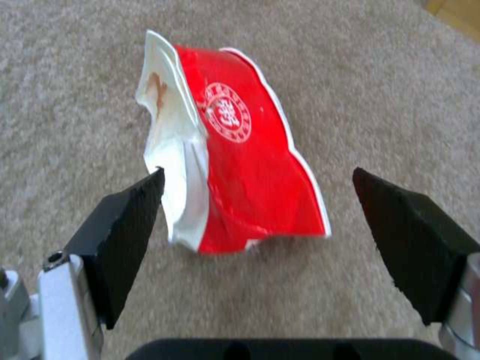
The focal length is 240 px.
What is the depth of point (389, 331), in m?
0.152
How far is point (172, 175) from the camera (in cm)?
14.8
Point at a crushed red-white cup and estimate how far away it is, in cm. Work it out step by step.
Location: (240, 185)
Opposite edges: (194, 48), (253, 244)
Size in pixels = sqrt((253 - 194)^2 + (244 - 48)^2) = 205 px
Real size: about 12.0 cm
Distance from the camera = focal length * real size / size in pixels = 240 * 12.0 / 205 = 14.0 cm
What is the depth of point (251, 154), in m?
0.154
